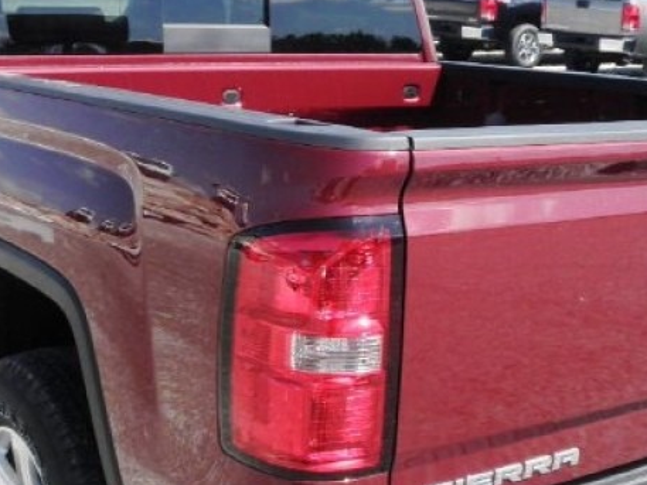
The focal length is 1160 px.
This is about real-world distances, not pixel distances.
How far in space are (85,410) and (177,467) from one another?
0.52 metres

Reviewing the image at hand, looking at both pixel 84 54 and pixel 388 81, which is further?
pixel 388 81

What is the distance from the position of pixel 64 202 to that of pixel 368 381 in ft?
2.94

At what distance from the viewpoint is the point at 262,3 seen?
401cm

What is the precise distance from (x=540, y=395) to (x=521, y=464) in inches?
5.5

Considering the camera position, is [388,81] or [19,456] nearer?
[19,456]

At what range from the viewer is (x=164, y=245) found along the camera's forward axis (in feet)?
7.11

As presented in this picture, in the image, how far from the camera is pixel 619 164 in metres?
2.17

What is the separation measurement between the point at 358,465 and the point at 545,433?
43cm

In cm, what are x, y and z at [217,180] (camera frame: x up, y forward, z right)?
(11, 205, -19)

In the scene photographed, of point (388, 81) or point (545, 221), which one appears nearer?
point (545, 221)

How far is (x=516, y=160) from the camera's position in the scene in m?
2.02

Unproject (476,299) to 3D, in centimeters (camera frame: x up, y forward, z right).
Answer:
(-10, 204, 27)

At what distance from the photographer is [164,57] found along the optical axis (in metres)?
3.79

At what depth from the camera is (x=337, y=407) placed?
6.42 feet

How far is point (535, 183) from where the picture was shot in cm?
207

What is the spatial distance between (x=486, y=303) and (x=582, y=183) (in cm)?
30

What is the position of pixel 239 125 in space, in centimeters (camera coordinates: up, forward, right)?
(20, 204, -14)

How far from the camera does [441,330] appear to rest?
201cm

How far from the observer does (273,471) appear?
199cm

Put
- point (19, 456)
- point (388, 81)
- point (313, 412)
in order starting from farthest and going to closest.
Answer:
1. point (388, 81)
2. point (19, 456)
3. point (313, 412)

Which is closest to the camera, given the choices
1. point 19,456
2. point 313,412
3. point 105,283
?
point 313,412

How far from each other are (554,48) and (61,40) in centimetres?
1601
